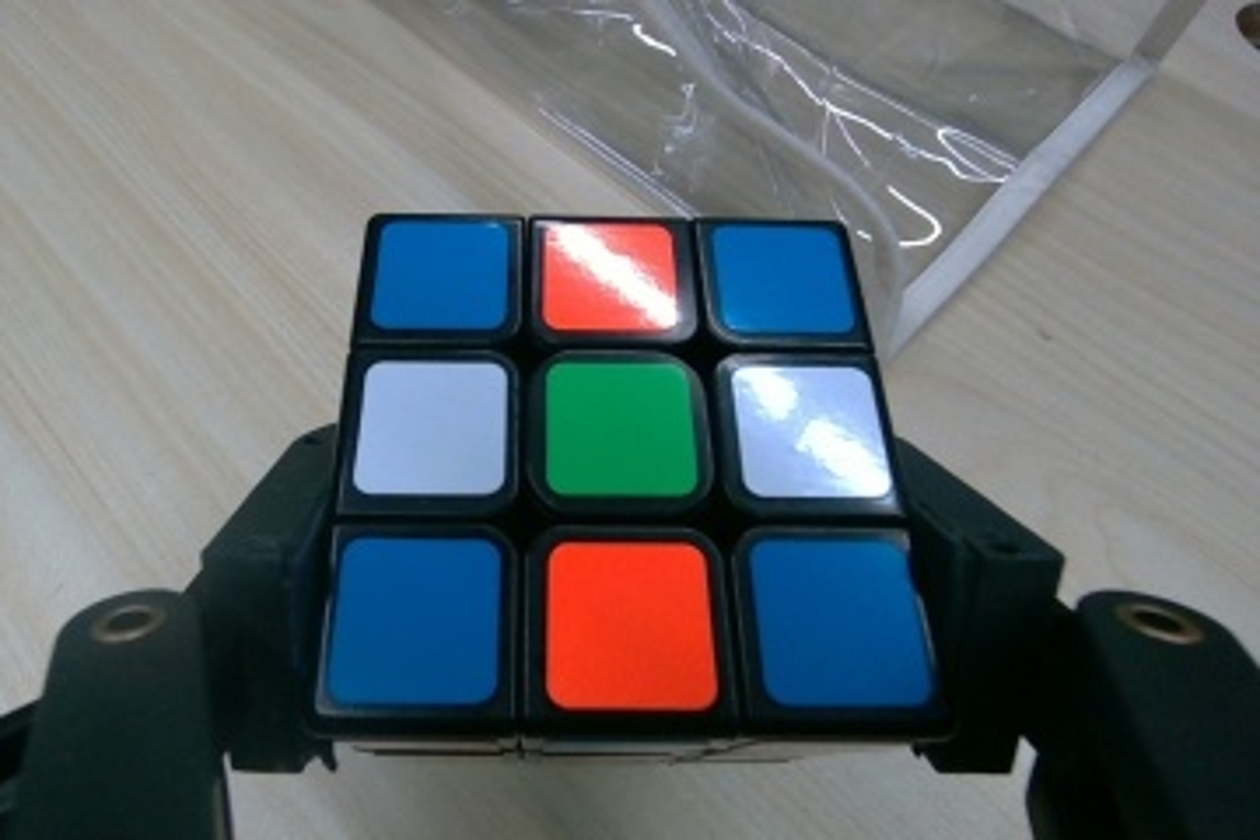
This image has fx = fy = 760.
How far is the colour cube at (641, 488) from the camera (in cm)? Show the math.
Physical size ≈ 5.7 cm
Opposite edges: (337, 488), (897, 488)
Apparent size = 897 − 337 = 560 px
Distance from the camera = focal length × physical size ÷ apparent size = 760 × 5.7 ÷ 560 = 7.7 cm
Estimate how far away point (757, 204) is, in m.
0.236
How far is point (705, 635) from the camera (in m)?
0.069
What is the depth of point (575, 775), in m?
0.154
